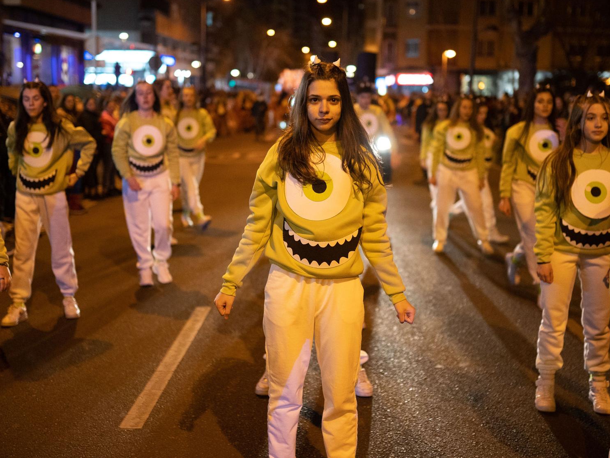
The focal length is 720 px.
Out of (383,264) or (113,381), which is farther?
(113,381)

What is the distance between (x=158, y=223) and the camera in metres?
8.29

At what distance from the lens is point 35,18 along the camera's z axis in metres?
37.1

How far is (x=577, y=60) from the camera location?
62285 mm

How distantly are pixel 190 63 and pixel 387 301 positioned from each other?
6874cm

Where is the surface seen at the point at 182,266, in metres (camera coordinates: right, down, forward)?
(-1.58, 0.48, 9.36)

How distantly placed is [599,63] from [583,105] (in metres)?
48.1

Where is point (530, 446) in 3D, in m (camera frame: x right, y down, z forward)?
(1.39, 1.34, 4.43)

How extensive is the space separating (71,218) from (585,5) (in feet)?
171

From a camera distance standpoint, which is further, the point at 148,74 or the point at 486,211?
the point at 148,74

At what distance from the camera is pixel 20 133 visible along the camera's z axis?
6.62 m

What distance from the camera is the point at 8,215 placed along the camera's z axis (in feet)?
38.8

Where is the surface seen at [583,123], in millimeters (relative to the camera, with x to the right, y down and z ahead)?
(1873, -706, 4823)

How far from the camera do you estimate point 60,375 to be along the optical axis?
5.54 m

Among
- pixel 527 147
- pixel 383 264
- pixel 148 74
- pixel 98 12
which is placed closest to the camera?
pixel 383 264

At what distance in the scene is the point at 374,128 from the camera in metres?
8.62

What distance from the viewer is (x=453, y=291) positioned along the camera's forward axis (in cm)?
828

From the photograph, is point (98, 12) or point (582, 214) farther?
point (98, 12)

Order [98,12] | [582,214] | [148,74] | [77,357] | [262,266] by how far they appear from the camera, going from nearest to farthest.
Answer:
[582,214], [77,357], [262,266], [148,74], [98,12]

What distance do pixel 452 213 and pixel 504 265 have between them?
222 cm

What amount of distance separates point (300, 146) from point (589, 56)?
208 feet

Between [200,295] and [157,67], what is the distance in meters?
7.21

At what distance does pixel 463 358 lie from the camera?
6.06 metres
